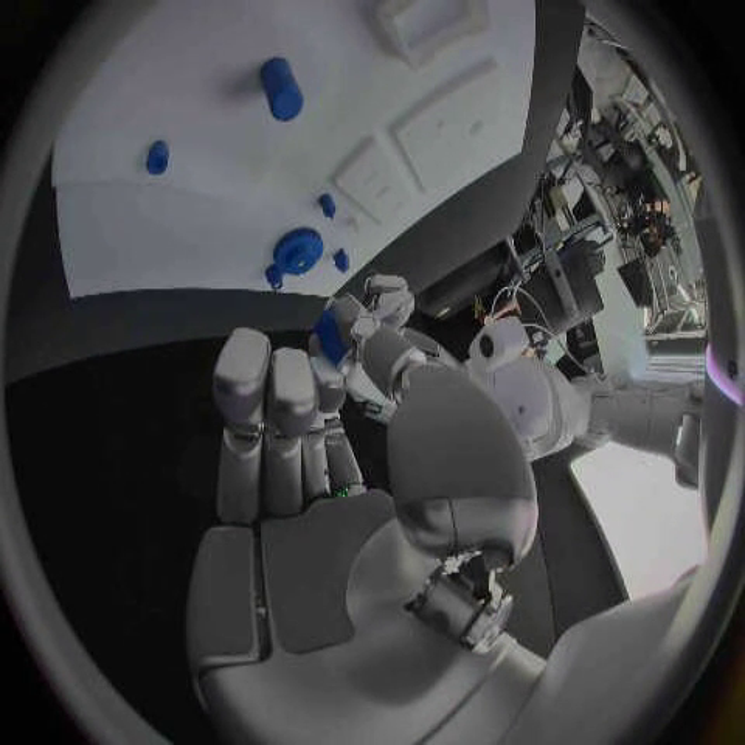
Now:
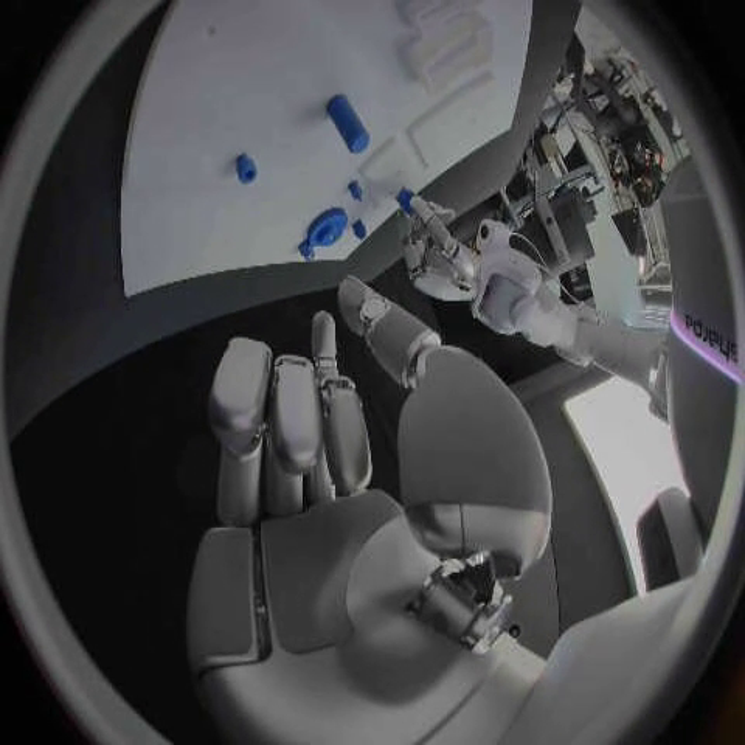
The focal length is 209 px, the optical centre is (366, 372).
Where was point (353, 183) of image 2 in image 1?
[324, 197]
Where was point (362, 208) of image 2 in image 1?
[341, 232]
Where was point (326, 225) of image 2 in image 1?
[295, 247]
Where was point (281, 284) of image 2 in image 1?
[255, 315]
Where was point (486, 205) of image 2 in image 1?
[492, 255]
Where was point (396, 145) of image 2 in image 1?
[377, 148]
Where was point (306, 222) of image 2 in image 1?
[270, 242]
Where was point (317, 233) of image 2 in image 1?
[284, 256]
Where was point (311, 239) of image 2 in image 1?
[278, 264]
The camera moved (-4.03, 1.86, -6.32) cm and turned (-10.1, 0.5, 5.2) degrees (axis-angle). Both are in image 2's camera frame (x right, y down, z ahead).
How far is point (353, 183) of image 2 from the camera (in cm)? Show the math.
In image 1: (324, 197)
Lens distortion: too large to triangulate
Depth by eye ~ 20.9 cm
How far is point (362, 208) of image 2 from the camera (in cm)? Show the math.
In image 1: (341, 232)
Lens distortion: too large to triangulate
Depth by eye ~ 28.1 cm
